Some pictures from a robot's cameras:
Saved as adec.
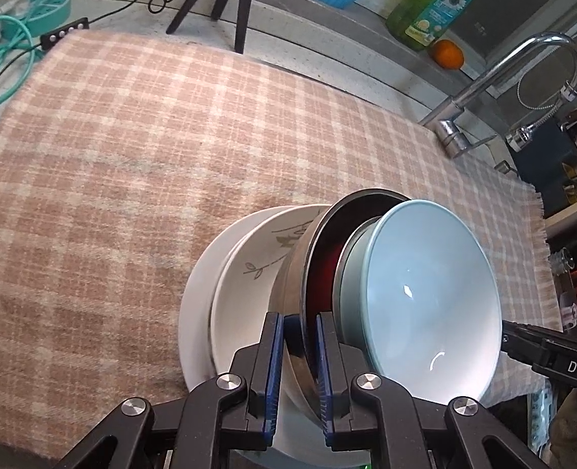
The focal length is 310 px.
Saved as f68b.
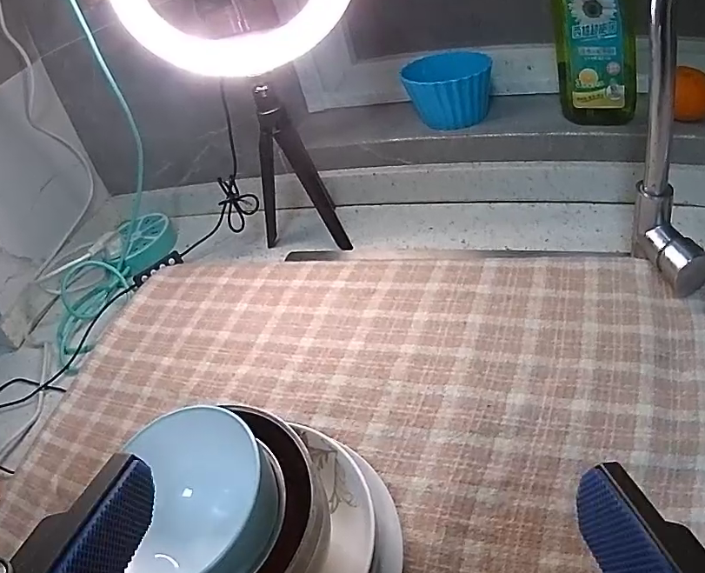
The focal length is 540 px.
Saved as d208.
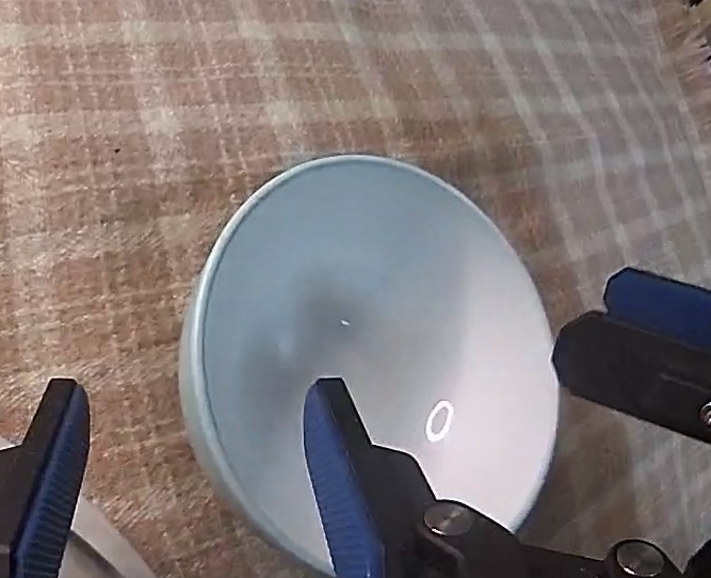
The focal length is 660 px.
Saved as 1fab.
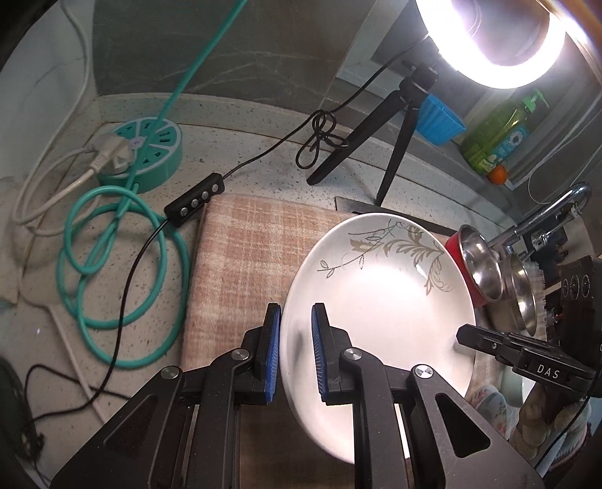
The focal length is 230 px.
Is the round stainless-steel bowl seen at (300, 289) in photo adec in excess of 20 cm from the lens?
no
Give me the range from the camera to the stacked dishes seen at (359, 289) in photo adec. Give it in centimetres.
about 10.9 cm
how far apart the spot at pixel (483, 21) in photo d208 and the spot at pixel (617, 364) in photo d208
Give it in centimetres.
about 24.7 cm
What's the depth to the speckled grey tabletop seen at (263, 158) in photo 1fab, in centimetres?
about 28.4 cm
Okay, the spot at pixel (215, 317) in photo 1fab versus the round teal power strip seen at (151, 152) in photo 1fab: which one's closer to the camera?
the spot at pixel (215, 317) in photo 1fab
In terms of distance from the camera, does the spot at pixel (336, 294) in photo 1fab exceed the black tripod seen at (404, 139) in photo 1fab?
no
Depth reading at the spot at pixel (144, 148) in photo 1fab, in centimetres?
about 17.4 cm
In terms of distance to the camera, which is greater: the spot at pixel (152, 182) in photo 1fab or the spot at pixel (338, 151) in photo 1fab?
the spot at pixel (338, 151) in photo 1fab
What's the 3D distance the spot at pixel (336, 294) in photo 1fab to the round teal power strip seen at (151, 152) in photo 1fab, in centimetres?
about 23.4 cm
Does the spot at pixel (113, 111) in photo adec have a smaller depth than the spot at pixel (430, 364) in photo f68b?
yes
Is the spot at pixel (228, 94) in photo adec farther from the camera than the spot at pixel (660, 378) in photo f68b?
no
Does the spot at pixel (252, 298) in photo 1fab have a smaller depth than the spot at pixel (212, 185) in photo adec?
yes
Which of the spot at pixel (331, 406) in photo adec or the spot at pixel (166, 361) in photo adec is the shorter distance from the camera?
the spot at pixel (331, 406) in photo adec
